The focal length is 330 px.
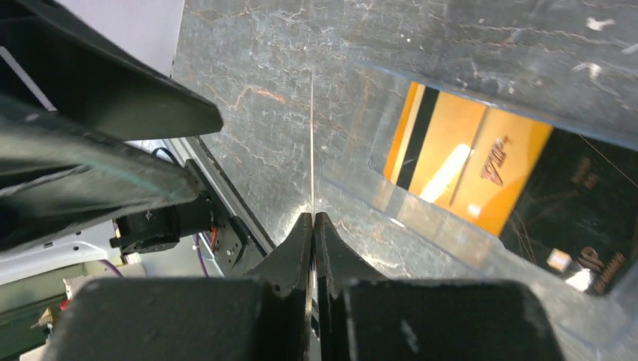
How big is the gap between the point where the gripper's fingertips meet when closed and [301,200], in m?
0.234

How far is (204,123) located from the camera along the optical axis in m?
0.154

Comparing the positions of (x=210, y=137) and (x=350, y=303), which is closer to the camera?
(x=350, y=303)

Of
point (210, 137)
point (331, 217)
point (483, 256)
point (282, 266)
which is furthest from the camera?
point (210, 137)

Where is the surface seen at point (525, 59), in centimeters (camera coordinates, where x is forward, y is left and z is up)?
(20.8, -13.5, 7.9)

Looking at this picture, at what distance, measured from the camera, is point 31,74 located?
0.133 meters

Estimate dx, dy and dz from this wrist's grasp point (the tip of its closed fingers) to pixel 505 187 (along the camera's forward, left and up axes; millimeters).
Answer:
(73, -131, 13)

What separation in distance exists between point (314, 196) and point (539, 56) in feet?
0.778

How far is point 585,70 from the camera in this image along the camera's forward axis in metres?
0.189

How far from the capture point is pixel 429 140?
0.254 m

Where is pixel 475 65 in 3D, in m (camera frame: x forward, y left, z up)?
(0.230, -0.113, 0.083)

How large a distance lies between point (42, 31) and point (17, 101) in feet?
0.144

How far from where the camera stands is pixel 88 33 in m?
0.131

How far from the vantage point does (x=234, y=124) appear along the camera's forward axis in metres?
0.462

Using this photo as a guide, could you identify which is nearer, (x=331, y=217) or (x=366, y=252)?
(x=366, y=252)

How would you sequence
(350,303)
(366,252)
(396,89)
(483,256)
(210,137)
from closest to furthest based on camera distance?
(350,303) < (483,256) < (396,89) < (366,252) < (210,137)

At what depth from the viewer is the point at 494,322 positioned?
0.102ft

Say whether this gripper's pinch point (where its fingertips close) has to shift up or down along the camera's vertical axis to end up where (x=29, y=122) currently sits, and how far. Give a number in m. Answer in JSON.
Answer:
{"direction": "up", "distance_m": 0.035}

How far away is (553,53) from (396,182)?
0.453 ft

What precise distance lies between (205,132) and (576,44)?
0.713ft

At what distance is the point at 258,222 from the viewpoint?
456 mm

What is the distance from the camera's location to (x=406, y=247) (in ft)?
0.956

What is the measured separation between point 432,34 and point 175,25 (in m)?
0.484

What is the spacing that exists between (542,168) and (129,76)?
9.17 inches

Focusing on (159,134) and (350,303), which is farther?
(159,134)

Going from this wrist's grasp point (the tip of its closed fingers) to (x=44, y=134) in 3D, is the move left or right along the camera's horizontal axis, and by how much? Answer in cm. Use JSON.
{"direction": "left", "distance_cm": 8.2}

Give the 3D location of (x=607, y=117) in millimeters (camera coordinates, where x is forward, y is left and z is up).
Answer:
(185, -167, 37)
